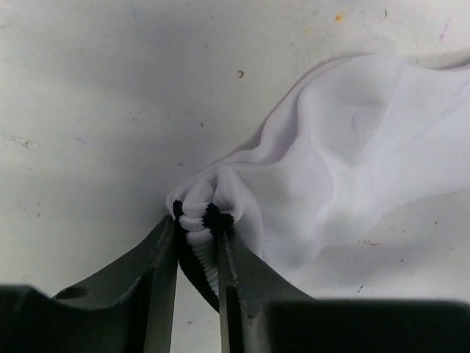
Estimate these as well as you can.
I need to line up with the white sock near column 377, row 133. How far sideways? 8.0cm to the right or so.
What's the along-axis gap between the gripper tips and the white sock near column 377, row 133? Close to 4.3cm.
